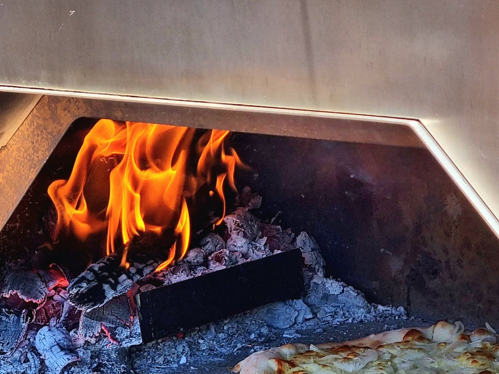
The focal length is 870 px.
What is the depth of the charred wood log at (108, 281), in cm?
279.5
